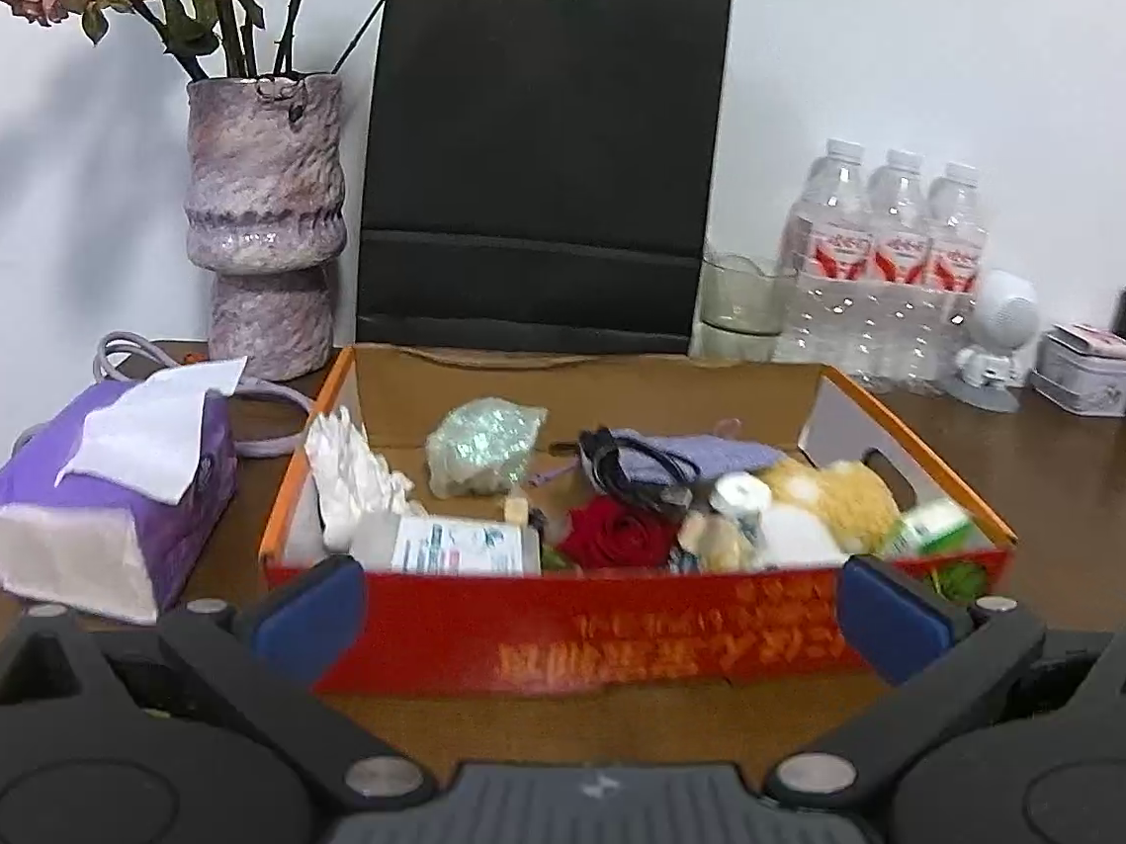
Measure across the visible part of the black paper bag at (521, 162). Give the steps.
Actual span ~ 25.1 cm
Opposite edges: (365, 146), (710, 183)
Span in pixels = sqrt((710 - 365)**2 + (183 - 146)**2) = 347 px
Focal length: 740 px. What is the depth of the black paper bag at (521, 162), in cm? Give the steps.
Depth = focal length * actual span / span in pixels = 740 * 25.1 / 347 = 53.5 cm
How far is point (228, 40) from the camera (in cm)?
43.9
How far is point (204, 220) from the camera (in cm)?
49.3
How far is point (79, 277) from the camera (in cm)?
60.9
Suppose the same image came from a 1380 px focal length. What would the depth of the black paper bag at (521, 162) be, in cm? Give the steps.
Depth = focal length * actual span / span in pixels = 1380 * 25.1 / 347 = 99.8 cm
